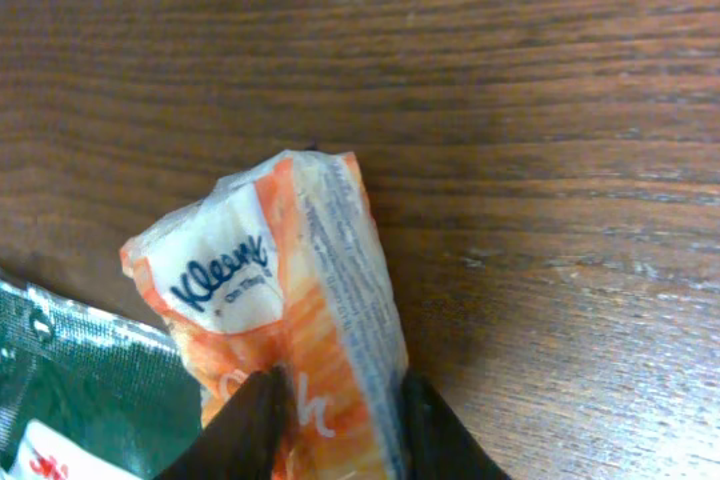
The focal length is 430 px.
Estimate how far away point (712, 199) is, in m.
0.074
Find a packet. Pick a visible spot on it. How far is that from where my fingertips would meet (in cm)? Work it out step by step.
Where the fingertips would meet: at (331, 397), depth ≈ 9.5 cm
Packet: at (254, 267), depth ≈ 8.4 cm
Ahead = object depth - fingertip depth = 8.4 - 9.5 = -1.1 cm
Right of the fingertips ≈ -1.5 cm
Down from the fingertips ≈ -2.9 cm
Distance = sqrt(ahead^2 + right^2 + down^2) = sqrt((-1.1)^2 + (-1.5)^2 + (-2.9)^2) = 3.4 cm
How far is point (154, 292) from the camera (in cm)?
8.9
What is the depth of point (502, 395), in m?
0.094
